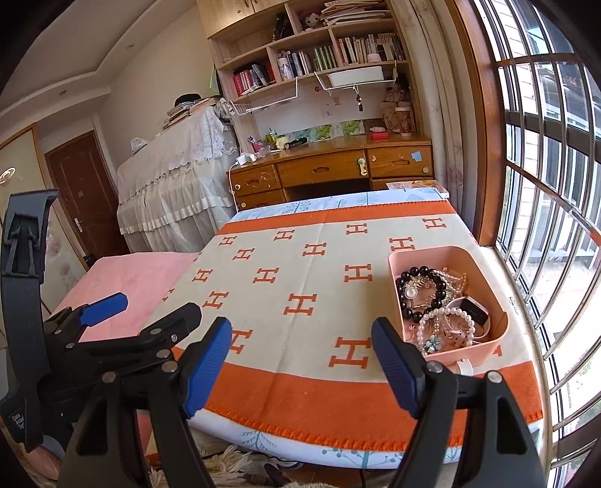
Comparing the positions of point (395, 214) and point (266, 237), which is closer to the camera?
point (395, 214)

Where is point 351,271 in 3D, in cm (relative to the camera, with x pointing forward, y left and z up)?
(38.0, -8.5, -2.3)

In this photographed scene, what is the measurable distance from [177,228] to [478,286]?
5.894 ft

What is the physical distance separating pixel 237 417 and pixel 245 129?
1.674 meters

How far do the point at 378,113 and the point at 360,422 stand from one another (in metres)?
1.647

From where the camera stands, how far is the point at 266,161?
47.25 inches

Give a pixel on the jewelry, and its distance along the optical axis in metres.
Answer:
[435, 303], 0.248 metres

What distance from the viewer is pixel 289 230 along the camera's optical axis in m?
0.564

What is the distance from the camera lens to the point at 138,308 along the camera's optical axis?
68.6 cm

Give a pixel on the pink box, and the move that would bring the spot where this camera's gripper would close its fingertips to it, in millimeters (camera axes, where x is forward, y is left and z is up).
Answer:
(482, 354), offset (38, -187, -64)

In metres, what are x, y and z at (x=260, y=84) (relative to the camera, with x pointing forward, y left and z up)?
(1.229, 0.279, 1.197)

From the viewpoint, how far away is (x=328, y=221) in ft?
1.814

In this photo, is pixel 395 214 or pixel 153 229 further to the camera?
pixel 153 229

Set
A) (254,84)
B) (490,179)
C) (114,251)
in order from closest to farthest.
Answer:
(490,179), (254,84), (114,251)

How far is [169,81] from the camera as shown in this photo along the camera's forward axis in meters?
1.372

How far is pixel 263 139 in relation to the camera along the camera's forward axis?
1579 millimetres

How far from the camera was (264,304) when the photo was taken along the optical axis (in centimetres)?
36.9

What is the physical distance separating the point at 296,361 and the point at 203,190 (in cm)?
134.6

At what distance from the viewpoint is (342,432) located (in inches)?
7.02
